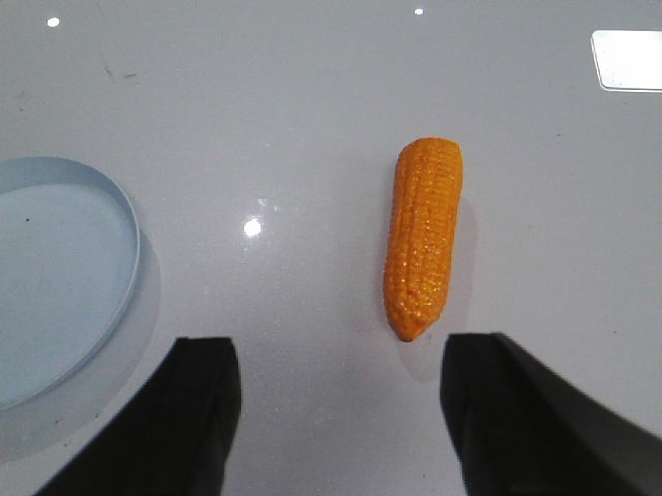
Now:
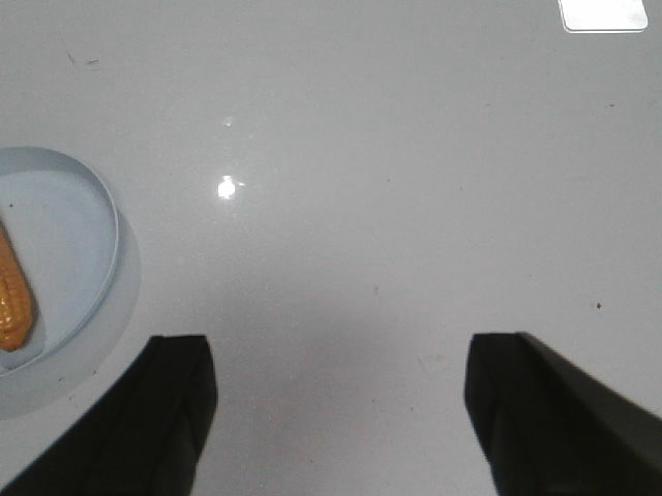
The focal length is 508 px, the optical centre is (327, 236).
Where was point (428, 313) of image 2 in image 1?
hidden
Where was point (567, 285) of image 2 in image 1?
out of view
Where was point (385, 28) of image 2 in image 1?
[444, 52]
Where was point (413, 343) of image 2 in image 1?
hidden
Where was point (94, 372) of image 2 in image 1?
[97, 415]
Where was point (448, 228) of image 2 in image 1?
[516, 272]
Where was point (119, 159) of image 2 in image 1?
[148, 176]
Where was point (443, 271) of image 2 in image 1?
[510, 322]
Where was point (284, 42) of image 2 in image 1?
[334, 63]
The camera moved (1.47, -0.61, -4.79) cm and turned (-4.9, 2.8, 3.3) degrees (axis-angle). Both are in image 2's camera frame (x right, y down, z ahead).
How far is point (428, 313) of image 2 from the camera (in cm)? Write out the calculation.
Same point in image 1: hidden, so can't triangulate
Depth ≈ 35.5 cm
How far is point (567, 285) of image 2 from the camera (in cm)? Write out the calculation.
Same point in image 1: out of view, so can't triangulate
Depth ≈ 35.8 cm
